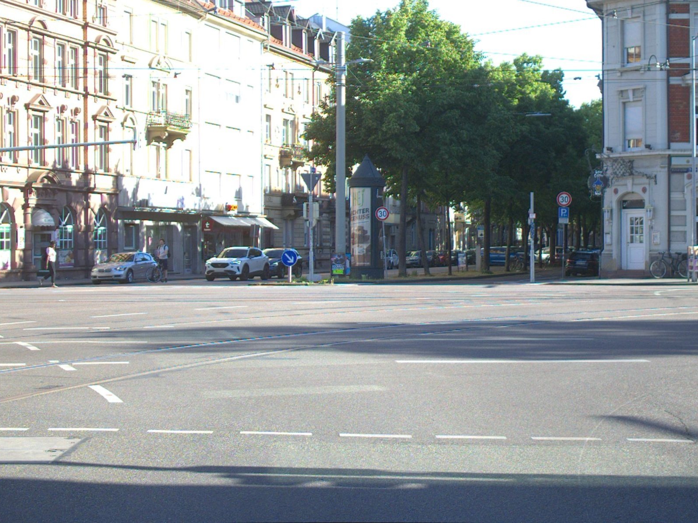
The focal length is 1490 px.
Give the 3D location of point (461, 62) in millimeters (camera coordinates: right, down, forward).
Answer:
(5328, -9377, 70786)

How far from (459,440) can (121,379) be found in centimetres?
492

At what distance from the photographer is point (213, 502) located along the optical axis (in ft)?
27.0

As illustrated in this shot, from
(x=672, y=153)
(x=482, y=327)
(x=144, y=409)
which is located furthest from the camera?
(x=672, y=153)

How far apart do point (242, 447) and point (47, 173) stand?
59.4 metres

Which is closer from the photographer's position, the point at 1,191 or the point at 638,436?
the point at 638,436

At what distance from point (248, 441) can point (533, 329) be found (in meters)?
12.5

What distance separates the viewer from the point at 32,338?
20.5m

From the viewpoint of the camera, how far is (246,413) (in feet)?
39.5

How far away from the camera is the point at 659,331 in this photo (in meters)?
22.3

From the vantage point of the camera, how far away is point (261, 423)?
1151 cm

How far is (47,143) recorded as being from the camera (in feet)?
190

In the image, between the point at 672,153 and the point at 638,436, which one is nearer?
the point at 638,436

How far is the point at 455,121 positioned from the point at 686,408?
56.6 metres

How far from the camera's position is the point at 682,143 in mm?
57560

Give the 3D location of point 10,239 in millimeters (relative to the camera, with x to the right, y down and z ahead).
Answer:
(-14949, -978, 65859)

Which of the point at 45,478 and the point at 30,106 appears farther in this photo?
the point at 30,106

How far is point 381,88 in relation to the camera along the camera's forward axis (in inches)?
2708

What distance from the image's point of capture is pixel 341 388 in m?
14.1

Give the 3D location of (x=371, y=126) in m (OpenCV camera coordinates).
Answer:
(1.06, -6.18, 68.79)

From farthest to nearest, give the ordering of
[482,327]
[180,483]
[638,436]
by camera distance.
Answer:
1. [482,327]
2. [638,436]
3. [180,483]

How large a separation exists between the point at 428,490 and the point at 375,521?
0.90 m

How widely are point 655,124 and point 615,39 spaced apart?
4.00 m
